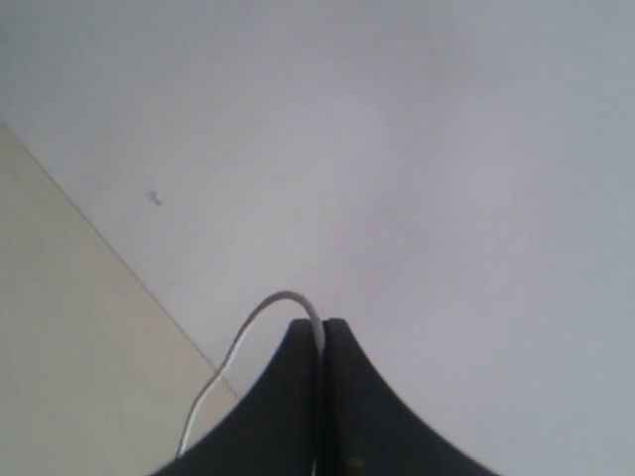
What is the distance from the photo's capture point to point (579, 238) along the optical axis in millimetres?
411

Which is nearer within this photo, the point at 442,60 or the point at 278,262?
the point at 442,60

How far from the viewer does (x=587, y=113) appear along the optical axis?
37.6 centimetres

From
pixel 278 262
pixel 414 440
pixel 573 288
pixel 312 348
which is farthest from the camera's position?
pixel 278 262

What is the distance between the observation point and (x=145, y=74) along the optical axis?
539 mm

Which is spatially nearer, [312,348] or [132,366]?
[312,348]

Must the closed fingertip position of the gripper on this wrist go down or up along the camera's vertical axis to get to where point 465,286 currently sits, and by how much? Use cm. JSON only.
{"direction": "down", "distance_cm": 3.3}

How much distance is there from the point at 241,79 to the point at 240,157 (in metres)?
0.081

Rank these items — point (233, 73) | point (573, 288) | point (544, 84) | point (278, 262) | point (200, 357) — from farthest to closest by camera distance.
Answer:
1. point (200, 357)
2. point (278, 262)
3. point (233, 73)
4. point (573, 288)
5. point (544, 84)

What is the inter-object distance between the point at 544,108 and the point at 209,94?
31.9cm

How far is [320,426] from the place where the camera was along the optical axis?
10.3cm

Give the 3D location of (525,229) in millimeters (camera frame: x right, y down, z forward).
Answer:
(182, 10, 427)

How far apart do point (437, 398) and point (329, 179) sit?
262 millimetres

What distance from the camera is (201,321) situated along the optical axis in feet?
2.114

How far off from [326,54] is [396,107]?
8.0 cm

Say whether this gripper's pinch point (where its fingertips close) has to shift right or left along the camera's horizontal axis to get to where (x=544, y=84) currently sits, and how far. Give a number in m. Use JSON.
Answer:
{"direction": "right", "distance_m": 0.177}

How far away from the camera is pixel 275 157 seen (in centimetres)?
50.7

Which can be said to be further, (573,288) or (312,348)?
(573,288)

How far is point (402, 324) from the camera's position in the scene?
1.687ft

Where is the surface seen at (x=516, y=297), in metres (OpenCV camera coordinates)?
(0.184, 0.073, 0.452)

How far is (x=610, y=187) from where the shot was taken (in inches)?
15.27

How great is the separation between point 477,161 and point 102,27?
42.3cm

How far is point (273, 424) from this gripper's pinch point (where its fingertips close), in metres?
0.048

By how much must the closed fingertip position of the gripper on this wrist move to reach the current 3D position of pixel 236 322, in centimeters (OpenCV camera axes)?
(-10.0, 10.0, 49.7)

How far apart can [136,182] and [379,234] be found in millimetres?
312

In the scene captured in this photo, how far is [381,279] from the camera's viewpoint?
19.89 inches

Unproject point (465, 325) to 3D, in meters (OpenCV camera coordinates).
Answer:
(0.147, 0.106, 0.483)
